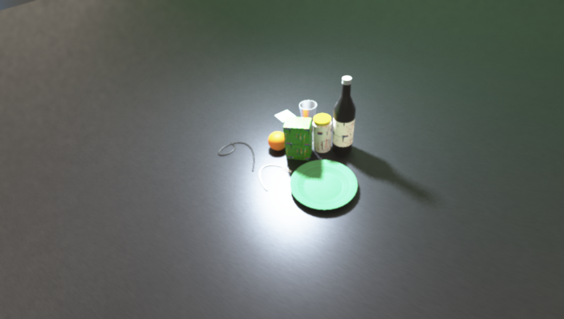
Under 900 millimeters from the camera, the cup at (307, 106)?
no

If I'm looking through this camera, how far away is the box at (298, 137) (mm)? Digits only.
1037

Tell me the distance between the point at (345, 174) and the box at (298, 137). In mm, please. Digits only.
211

Check whether the distance from the camera to the bottle at (344, 119) is below 1300 millimeters.
yes

